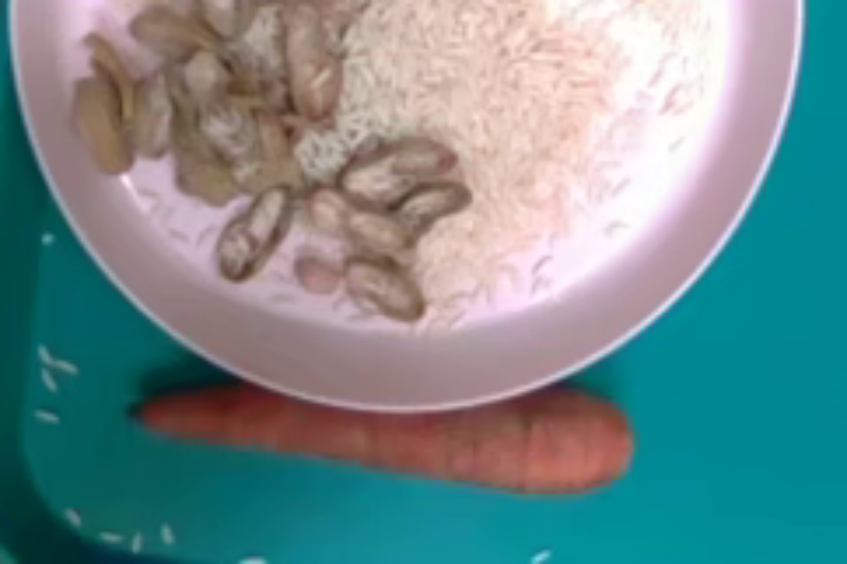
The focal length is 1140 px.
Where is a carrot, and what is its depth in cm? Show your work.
Location: (544, 443)
Opposite edges: (165, 437), (631, 442)
Apparent size = √((631 - 165)² + (442 - 437)²) = 466 px
True size ≈ 12.1 cm
Distance from the camera = focal length × true size / apparent size = 1140 × 12.1 / 466 = 29.6 cm
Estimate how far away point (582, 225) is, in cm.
29.4
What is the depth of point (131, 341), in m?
0.302
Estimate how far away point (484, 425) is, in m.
0.290
